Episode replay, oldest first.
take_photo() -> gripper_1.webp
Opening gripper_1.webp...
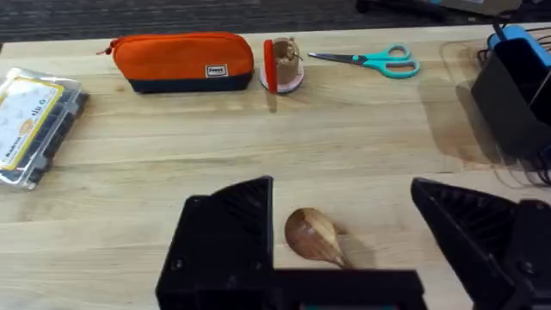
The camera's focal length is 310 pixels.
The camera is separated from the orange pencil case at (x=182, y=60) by 0.517 meters.
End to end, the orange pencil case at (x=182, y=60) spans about 0.231 meters.
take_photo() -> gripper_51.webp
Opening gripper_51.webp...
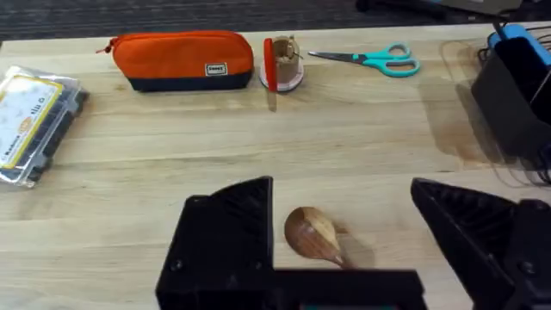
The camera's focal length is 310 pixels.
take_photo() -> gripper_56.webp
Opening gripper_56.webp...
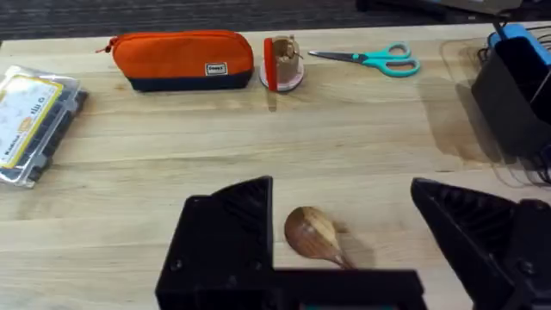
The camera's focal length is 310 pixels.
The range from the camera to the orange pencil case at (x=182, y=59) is 0.517 meters.
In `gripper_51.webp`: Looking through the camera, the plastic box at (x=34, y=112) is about 0.510 meters away.
